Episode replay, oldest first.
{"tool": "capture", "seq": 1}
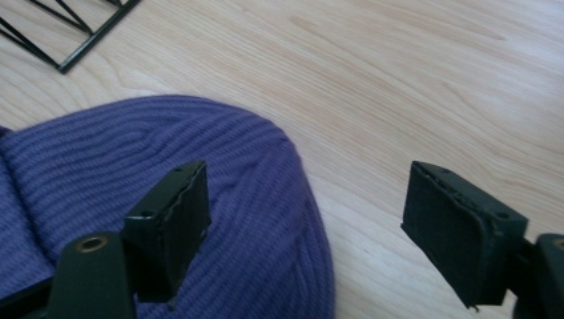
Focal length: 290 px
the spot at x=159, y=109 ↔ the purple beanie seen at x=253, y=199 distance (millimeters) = 83
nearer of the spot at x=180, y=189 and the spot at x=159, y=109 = spot at x=180, y=189
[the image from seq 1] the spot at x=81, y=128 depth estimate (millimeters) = 175
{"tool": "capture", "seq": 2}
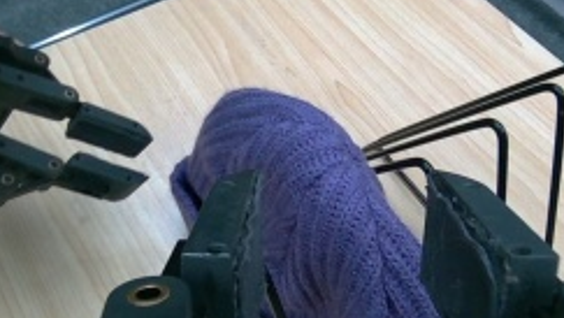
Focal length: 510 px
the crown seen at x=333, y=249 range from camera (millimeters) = 157
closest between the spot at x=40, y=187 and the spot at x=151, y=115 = spot at x=40, y=187
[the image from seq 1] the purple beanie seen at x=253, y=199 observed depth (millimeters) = 156
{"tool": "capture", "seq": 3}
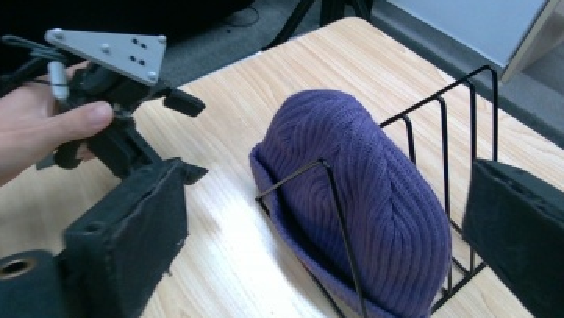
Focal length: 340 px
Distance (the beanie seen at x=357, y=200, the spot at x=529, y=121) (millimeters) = 1346
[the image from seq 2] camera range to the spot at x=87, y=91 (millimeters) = 403
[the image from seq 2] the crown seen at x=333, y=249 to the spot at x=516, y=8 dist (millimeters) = 1432
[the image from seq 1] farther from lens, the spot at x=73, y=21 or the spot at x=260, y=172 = spot at x=73, y=21
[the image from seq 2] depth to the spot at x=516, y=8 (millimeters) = 1367
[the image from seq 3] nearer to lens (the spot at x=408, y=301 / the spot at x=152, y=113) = spot at x=408, y=301
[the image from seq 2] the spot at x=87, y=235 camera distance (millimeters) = 337
